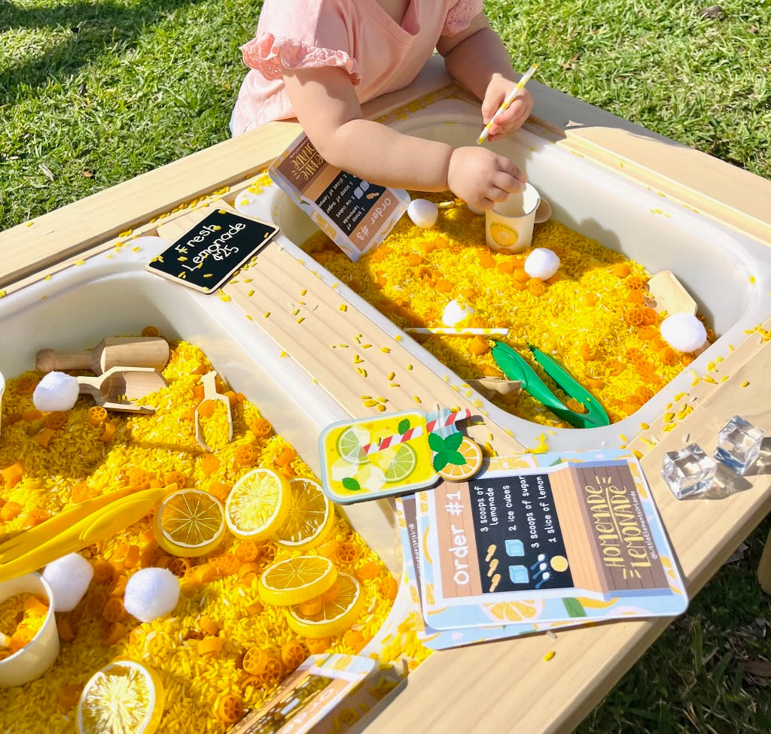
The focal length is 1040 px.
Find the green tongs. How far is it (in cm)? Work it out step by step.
Pixel: (544, 392)
Edges: (495, 346), (609, 424)
Size in the image = sqrt((609 - 495)^2 + (424 - 346)^2) = 138 px
Real size: about 12.2 cm
Depth = focal length * real size / size in the image = 1040 * 12.2 / 138 = 91.9 cm
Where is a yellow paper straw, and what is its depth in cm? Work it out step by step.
Pixel: (457, 331)
Edges: (404, 329), (508, 332)
Size in the image = sqrt((508 - 404)^2 + (332 - 329)^2) = 104 px
Real size: about 9.7 cm
Depth = focal length * real size / size in the image = 1040 * 9.7 / 104 = 97.0 cm
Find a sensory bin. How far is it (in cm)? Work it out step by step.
Pixel: (522, 306)
Edges: (312, 238), (692, 361)
Size in the image = sqrt((692 - 312)^2 + (361 - 238)^2) = 399 px
Real size: about 38.4 cm
Depth = focal length * real size / size in the image = 1040 * 38.4 / 399 = 100.1 cm
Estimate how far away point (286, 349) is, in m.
0.877
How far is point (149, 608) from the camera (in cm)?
79.5
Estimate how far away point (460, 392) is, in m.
0.843
